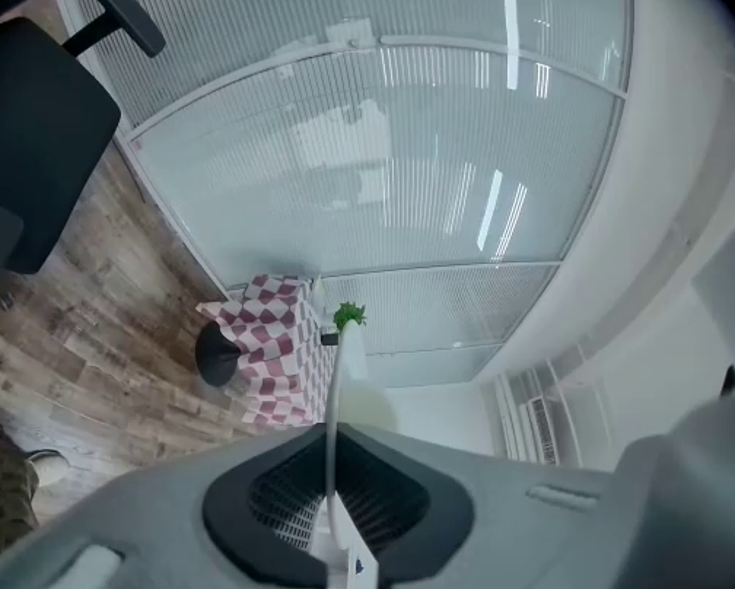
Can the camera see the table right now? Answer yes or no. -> Yes.
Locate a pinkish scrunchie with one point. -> Can't see any pinkish scrunchie.
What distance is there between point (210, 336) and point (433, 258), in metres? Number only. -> 1.45
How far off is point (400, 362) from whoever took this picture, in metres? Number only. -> 2.33
